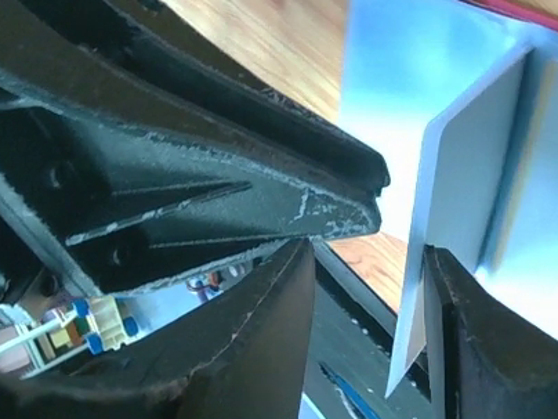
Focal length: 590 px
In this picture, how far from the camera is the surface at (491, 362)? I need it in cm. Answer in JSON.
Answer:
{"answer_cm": 7.0}
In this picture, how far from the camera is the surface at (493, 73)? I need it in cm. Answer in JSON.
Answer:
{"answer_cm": 13.9}
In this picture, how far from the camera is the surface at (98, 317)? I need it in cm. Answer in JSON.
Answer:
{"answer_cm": 84.8}
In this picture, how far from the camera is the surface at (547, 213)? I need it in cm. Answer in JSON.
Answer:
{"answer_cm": 16.2}
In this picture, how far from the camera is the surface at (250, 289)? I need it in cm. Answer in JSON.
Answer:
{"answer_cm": 11.1}
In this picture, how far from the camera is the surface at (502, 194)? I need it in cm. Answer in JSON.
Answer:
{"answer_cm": 17.4}
